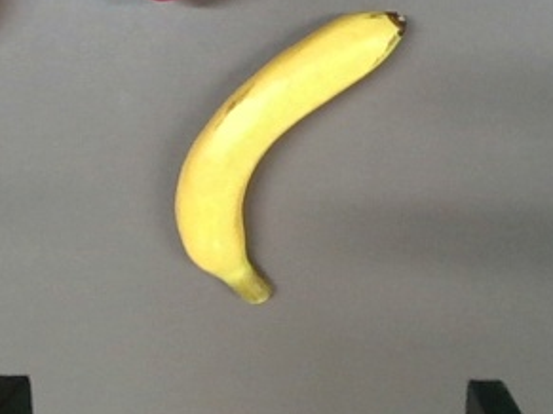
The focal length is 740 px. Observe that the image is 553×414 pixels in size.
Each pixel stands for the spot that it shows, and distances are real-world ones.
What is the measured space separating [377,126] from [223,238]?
11.3cm

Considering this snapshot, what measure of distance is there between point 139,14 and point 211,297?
0.595ft

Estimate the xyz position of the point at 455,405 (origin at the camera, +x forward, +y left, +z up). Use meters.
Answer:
(0.486, -0.116, -0.128)

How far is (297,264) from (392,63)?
13.8 centimetres

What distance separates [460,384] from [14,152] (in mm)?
318

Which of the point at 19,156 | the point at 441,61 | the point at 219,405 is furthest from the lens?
the point at 219,405

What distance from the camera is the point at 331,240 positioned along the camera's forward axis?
1.510 feet

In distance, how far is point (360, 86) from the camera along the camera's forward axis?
434mm

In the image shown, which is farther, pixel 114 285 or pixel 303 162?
pixel 114 285

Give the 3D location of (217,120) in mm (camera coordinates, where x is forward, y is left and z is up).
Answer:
(411, 33, 49)

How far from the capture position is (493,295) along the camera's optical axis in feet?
1.521

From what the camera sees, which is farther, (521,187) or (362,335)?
(362,335)

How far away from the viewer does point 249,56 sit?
0.433 m

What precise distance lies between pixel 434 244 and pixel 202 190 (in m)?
0.148

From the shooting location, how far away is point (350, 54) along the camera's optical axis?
0.395m

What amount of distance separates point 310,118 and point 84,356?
0.215 m

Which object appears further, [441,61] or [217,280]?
[217,280]

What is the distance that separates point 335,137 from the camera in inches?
17.44

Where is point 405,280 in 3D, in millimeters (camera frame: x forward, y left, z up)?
(464, -81, -45)

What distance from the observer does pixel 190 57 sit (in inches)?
17.13

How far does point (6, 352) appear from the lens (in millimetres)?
494

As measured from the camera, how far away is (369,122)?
439 mm

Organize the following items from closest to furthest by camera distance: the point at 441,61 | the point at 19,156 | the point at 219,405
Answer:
the point at 441,61 < the point at 19,156 < the point at 219,405
